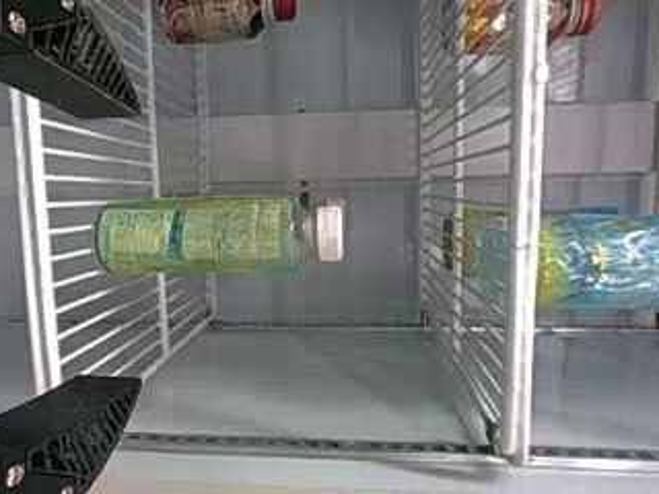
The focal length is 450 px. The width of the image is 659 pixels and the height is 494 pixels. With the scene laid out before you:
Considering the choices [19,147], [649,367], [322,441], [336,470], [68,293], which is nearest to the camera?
[19,147]

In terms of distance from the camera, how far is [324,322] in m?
0.589

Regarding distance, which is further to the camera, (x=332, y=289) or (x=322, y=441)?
(x=332, y=289)

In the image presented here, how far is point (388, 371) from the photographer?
17.27 inches

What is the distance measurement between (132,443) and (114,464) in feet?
0.062

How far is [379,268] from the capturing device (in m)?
0.604

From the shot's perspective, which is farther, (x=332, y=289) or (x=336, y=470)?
(x=332, y=289)

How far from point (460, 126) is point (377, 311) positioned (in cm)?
29.3

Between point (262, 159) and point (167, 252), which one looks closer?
point (167, 252)

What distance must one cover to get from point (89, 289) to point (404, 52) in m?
0.506

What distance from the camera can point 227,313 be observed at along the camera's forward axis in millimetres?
618

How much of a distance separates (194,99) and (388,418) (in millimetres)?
452

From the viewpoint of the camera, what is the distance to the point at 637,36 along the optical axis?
1.833ft

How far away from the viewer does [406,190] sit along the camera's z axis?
588mm

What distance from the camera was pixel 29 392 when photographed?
391 mm

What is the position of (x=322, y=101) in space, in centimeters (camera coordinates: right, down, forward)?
(-1.0, -18.9, 58.1)

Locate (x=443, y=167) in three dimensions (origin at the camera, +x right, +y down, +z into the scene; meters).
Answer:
(0.140, -0.098, 0.562)

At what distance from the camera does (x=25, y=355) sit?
1.573ft

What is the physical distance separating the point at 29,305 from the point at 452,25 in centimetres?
40.3

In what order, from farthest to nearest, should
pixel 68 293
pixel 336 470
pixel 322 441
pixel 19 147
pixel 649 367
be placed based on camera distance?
pixel 68 293 → pixel 649 367 → pixel 322 441 → pixel 336 470 → pixel 19 147

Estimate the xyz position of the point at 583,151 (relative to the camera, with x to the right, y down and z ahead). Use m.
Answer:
(0.307, -0.116, 0.557)

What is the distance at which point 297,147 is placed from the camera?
574 millimetres

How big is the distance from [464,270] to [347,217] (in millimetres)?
218
